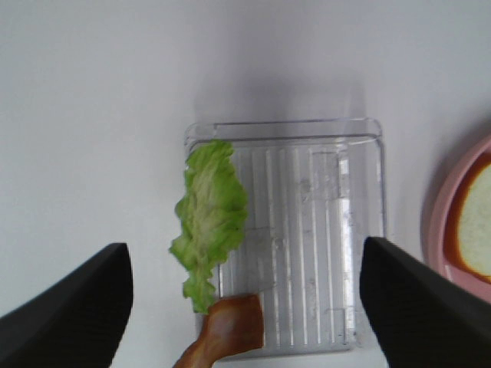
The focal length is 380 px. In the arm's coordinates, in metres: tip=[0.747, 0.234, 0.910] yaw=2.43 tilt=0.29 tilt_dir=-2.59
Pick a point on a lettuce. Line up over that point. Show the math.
Lettuce: pixel (212, 212)
Spot straight below the gripper: (220, 191)
Offset right in the image: about -0.006 m
Offset up in the image: about -0.014 m
Image right, in the arm's axes = (cos(yaw), sin(yaw)) = (cos(2.43), sin(2.43)) = (-0.757, 0.653)
Image up, in the arm's axes = (-sin(yaw), cos(yaw)) = (-0.653, -0.757)
Move = offset right * image right + offset up * image up = -0.006 * (-0.757, 0.653) + (-0.014) * (-0.653, -0.757) = (0.014, 0.007) m
Goal = tip + move = (0.747, 0.234) + (0.014, 0.007) = (0.761, 0.241) m
Length of the move = sqrt(0.014^2 + 0.007^2) = 0.016 m
Lined up before moving (within 0.02 m)? 0.016 < 0.02, so yes
